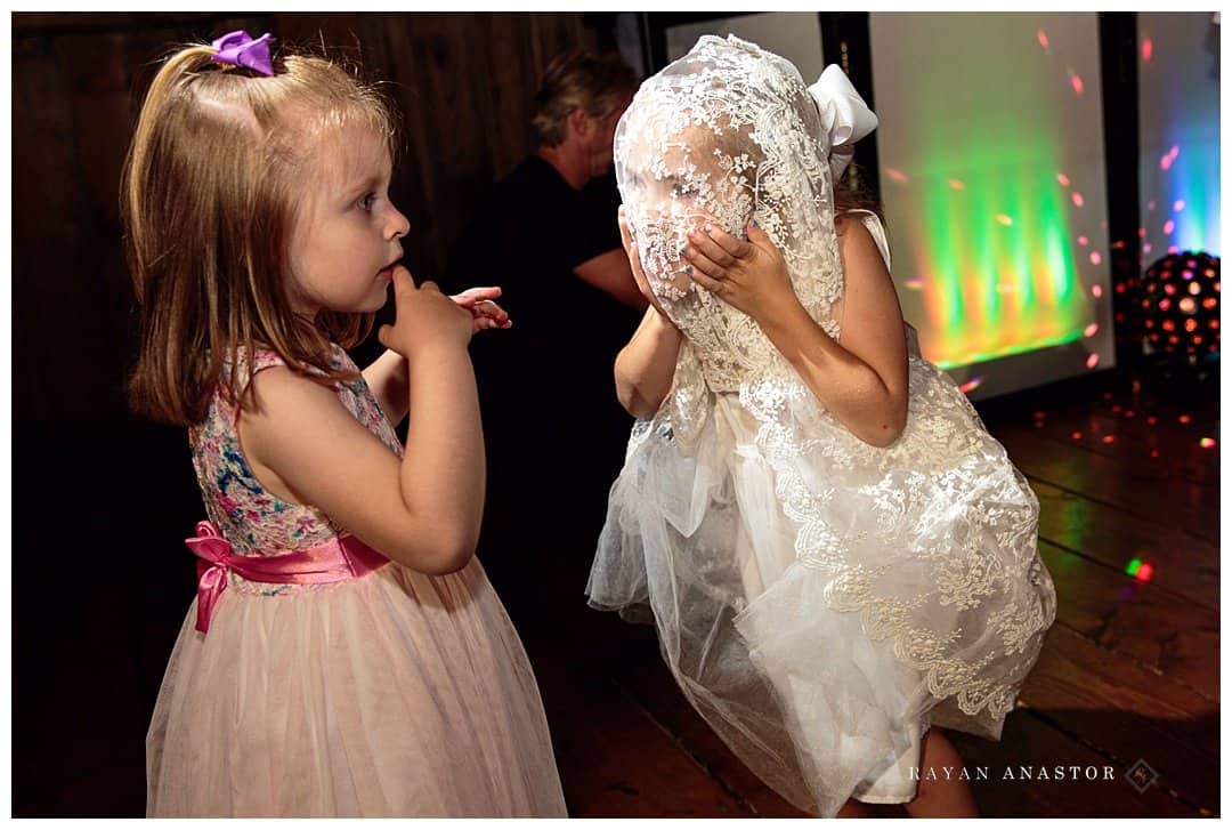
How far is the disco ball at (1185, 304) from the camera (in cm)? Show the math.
Endpoints: (1180, 251), (1180, 356)
Real size ≈ 31.5 cm
Size in the image = 356 − 251 = 105 px
Focal length ≈ 1240 px
Depth = focal length × real size ÷ size in the image = 1240 × 31.5 ÷ 105 = 372.0 cm
